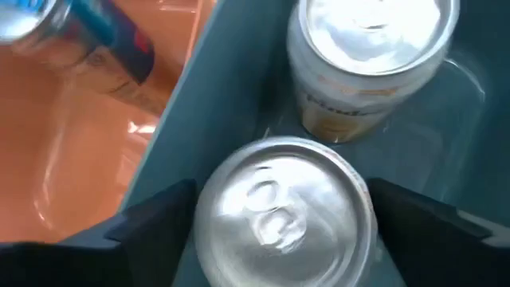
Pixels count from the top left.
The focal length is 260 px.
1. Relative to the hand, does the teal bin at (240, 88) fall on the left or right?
left
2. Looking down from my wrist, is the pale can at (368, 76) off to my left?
no
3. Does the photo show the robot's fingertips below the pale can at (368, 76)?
yes
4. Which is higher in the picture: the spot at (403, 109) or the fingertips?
the spot at (403, 109)
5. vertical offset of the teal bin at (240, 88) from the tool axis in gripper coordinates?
3.2 centimetres up
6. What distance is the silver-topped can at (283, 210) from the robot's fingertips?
2.1 centimetres
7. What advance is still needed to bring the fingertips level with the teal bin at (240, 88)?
6.1 centimetres
